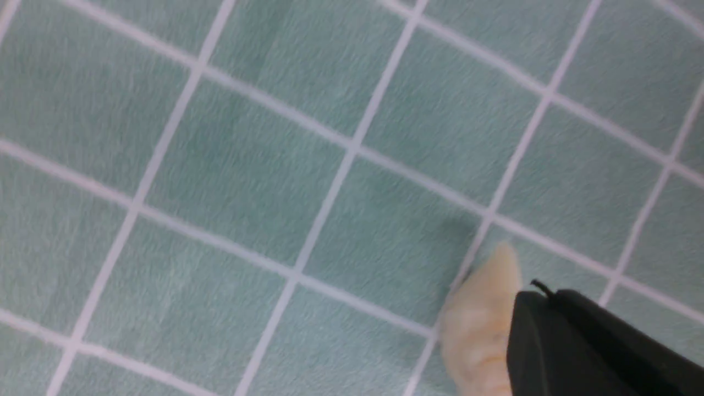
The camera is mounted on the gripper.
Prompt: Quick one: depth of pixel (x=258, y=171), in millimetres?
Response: 140

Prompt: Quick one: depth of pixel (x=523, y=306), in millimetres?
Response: 108

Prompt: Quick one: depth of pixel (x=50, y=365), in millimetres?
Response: 136

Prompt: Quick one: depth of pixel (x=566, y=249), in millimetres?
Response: 158

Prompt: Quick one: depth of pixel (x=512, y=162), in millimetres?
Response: 153

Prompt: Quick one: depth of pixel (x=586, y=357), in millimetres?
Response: 89

